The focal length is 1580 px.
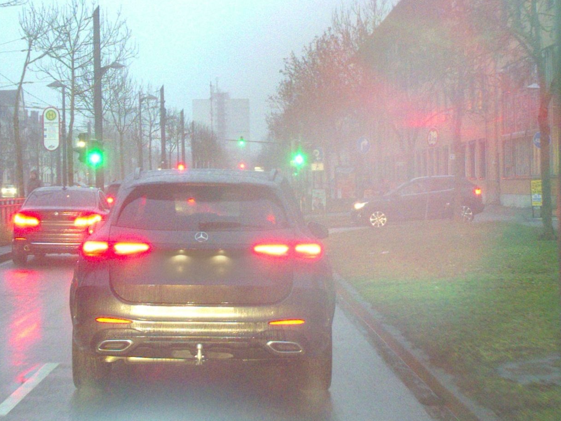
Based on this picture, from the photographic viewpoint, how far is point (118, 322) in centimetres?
1025

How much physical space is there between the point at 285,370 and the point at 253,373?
0.21 m

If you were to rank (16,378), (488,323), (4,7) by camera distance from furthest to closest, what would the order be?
1. (4,7)
2. (488,323)
3. (16,378)

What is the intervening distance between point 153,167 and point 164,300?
87cm

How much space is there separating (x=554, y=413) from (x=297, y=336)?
1.76 m

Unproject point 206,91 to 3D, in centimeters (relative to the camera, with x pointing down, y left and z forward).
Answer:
(-77, 48, 1031)

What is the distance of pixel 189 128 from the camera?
408 inches

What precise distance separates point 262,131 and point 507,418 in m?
2.48

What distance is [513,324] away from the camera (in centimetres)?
1502

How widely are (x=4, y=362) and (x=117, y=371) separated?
74 cm

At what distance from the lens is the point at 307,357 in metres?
10.3

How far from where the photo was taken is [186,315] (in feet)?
33.8

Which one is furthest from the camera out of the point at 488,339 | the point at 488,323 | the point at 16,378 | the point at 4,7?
the point at 4,7

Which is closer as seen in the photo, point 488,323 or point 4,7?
point 488,323

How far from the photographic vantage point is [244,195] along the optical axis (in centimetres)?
1034

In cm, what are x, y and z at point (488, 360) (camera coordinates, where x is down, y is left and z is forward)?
(115, -160, 1220)

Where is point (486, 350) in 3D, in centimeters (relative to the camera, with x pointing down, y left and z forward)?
(112, -166, 1273)

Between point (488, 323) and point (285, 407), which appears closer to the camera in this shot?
point (285, 407)

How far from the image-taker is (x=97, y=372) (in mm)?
10214

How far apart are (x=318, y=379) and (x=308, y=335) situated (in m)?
0.30

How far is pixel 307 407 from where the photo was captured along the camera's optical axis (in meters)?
10.3

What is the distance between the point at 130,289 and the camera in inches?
405
